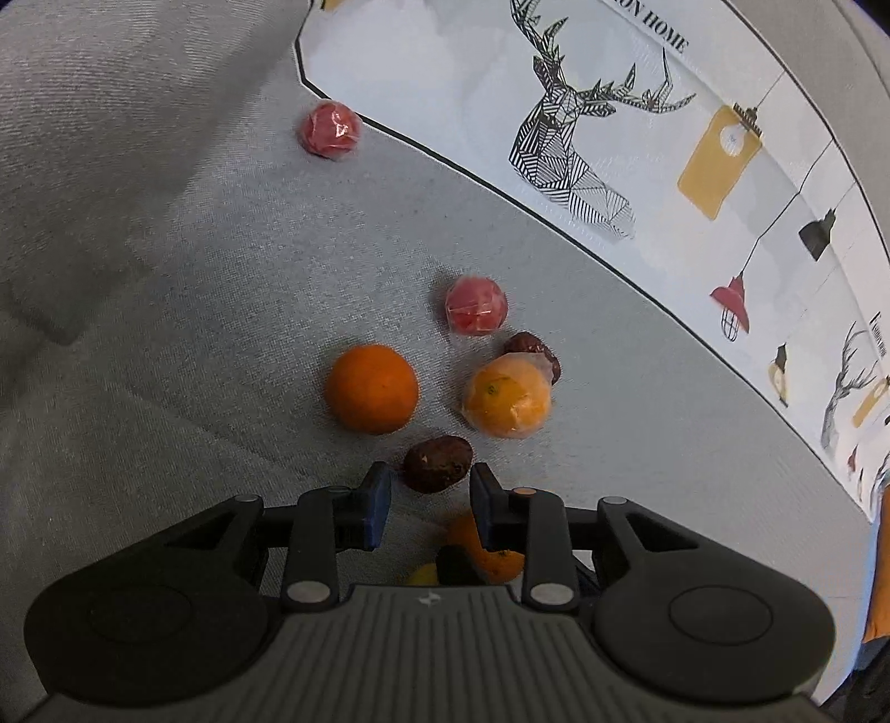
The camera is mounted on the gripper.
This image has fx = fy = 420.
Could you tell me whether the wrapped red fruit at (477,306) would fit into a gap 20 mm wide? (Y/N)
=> N
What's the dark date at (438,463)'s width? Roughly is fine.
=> About 23 mm, judging by the image.
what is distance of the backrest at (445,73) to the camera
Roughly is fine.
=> Depth: 256 mm.
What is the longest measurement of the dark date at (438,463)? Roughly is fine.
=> 34 mm end to end.
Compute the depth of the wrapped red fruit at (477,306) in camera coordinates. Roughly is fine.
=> The camera is 194 mm from the wrapped red fruit at (477,306).
